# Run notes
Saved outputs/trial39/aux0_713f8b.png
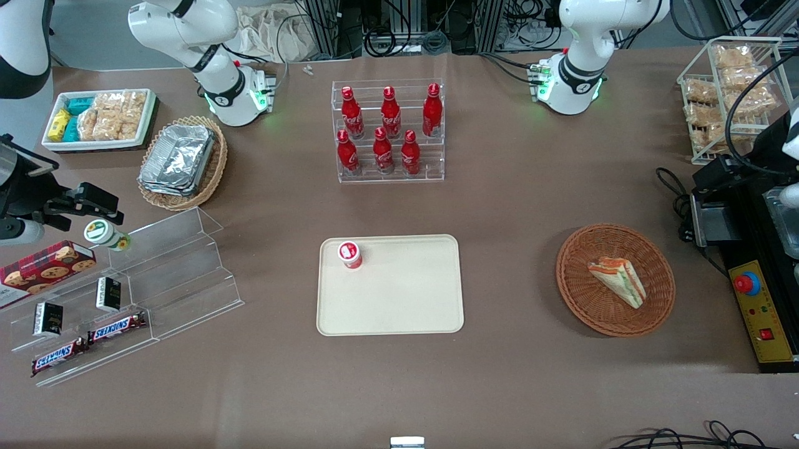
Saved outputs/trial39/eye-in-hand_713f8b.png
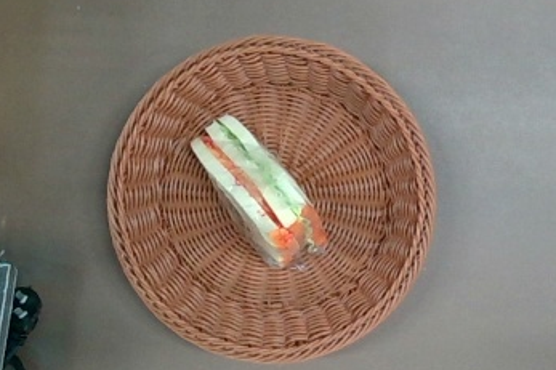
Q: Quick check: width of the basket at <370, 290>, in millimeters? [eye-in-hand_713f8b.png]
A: 292 millimeters.
